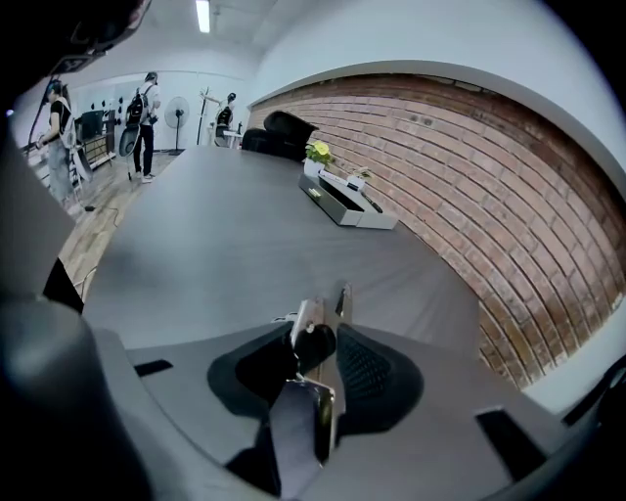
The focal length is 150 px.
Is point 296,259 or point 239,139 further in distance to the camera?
point 239,139

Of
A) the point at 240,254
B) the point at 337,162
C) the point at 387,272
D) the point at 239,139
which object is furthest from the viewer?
the point at 239,139

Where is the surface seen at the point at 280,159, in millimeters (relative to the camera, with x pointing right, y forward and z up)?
(-195, 731, 501)

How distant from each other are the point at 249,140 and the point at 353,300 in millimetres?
931

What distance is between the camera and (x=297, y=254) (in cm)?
21.1

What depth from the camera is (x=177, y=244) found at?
147mm

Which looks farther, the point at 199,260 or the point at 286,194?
the point at 286,194

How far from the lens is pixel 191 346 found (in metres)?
0.08

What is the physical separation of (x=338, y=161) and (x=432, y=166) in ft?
1.78

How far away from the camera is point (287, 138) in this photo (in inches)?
29.44

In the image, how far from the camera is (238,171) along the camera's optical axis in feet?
1.29

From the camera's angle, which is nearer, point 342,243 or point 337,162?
point 342,243

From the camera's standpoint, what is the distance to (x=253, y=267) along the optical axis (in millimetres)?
169

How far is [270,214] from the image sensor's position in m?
0.27

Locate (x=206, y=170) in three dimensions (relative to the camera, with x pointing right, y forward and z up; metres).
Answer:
(-0.311, 0.337, 0.228)

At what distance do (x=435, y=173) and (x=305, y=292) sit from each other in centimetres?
65.3

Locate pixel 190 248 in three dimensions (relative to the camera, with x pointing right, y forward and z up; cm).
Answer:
(-15.6, 15.1, 0.3)

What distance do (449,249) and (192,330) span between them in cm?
70.2

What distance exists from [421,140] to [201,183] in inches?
31.03

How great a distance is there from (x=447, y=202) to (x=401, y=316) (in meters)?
0.52

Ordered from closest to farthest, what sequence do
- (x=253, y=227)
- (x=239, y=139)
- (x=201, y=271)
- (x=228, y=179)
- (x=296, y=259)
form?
(x=201, y=271)
(x=296, y=259)
(x=253, y=227)
(x=228, y=179)
(x=239, y=139)

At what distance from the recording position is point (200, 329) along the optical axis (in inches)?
3.86

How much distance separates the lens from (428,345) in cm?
15.9
